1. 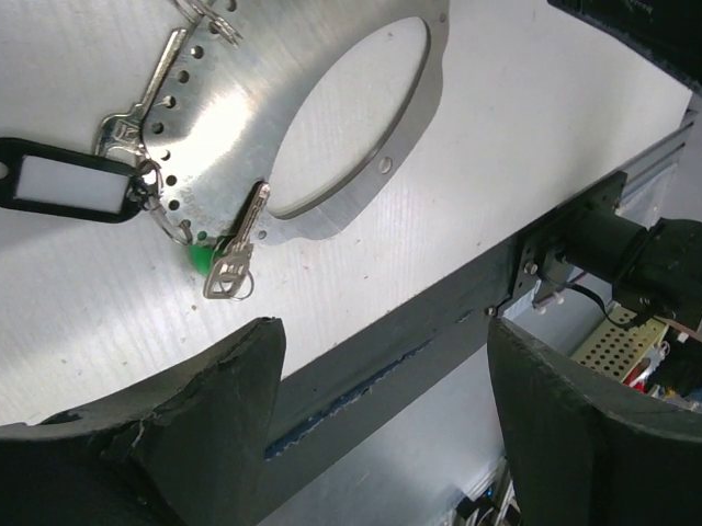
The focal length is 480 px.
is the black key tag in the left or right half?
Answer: Left
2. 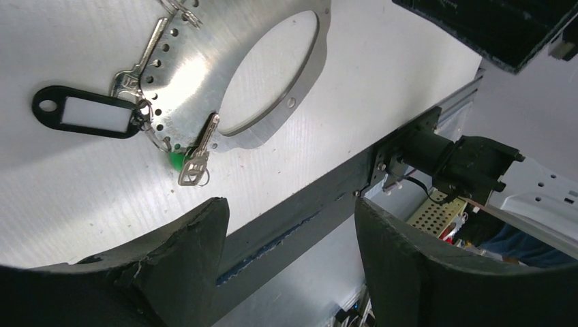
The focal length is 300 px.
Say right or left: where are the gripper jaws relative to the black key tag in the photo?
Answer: Right
